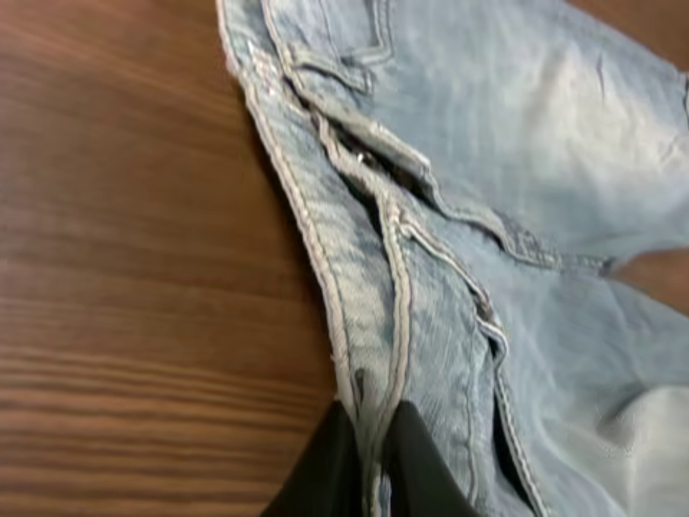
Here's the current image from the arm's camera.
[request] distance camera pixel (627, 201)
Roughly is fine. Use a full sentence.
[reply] Pixel (627, 201) lies at roughly 381 millimetres from the camera.
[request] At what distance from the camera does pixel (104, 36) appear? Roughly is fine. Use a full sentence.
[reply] Pixel (104, 36) is at a depth of 217 millimetres.
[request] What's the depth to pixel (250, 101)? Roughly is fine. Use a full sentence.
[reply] As far as I can tell, pixel (250, 101) is 240 millimetres from the camera.
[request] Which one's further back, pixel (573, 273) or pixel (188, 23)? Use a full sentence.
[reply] Of pixel (573, 273) and pixel (188, 23), the camera is farther from pixel (573, 273).
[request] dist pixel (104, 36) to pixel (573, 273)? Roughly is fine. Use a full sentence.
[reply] Between pixel (104, 36) and pixel (573, 273), the distance is 330 millimetres.
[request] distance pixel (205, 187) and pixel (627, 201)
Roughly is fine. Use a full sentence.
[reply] Measured point to point, pixel (205, 187) and pixel (627, 201) are 345 millimetres apart.
